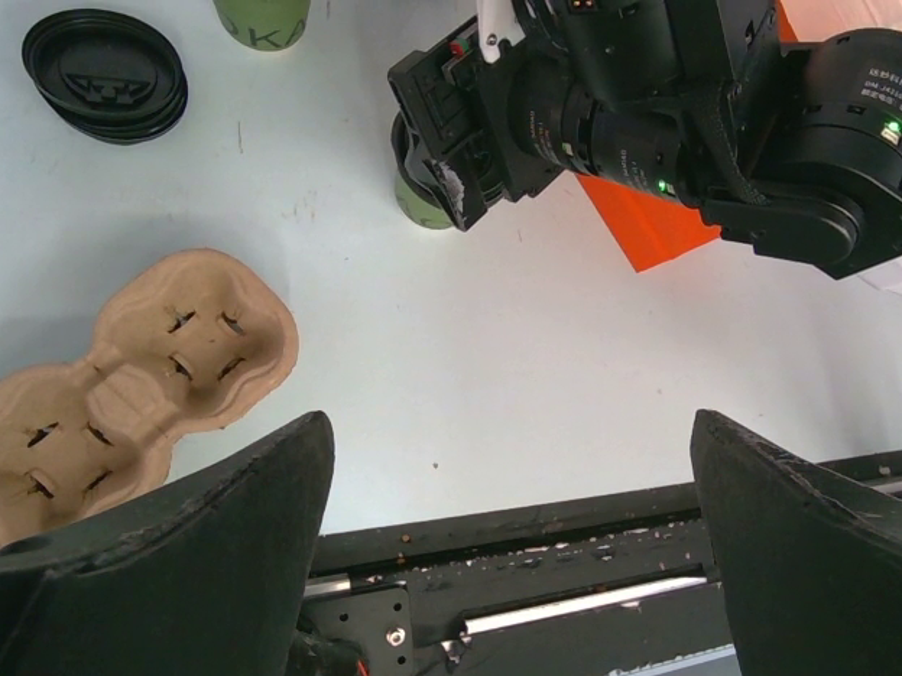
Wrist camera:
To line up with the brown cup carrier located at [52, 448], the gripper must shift left.
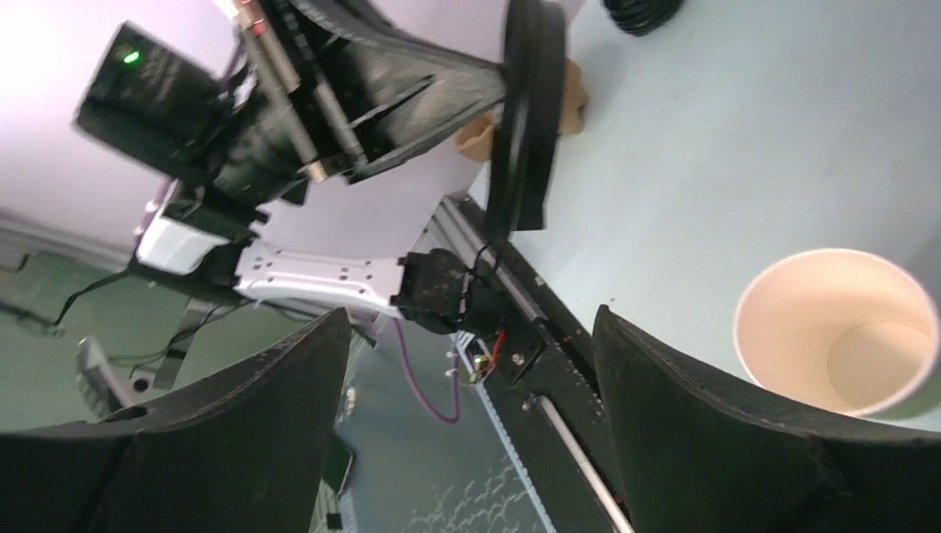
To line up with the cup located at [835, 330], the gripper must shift right.
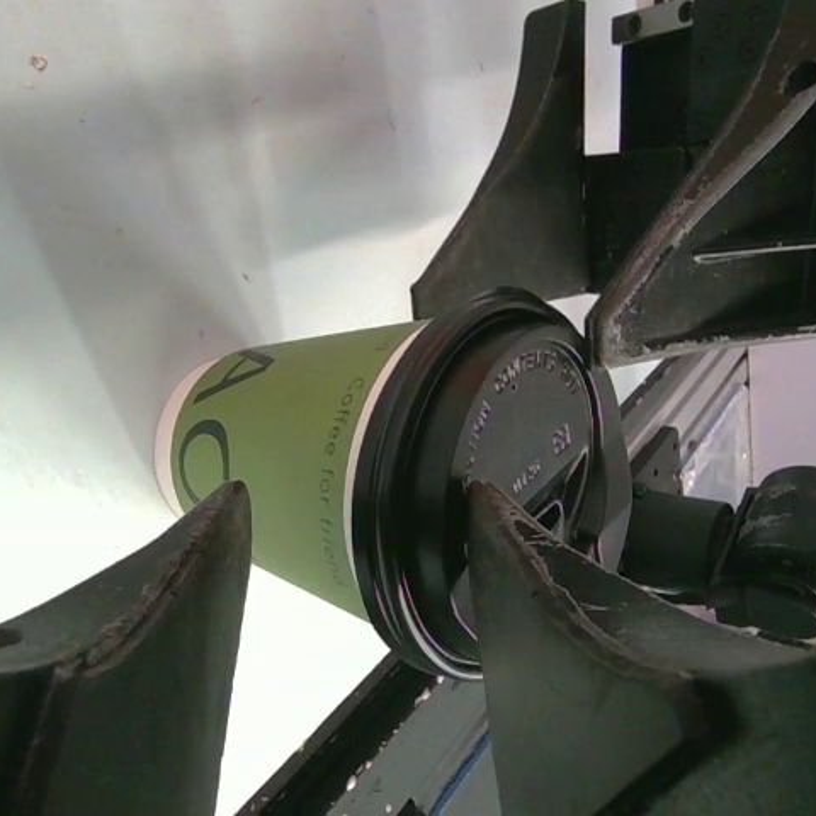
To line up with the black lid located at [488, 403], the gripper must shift right.
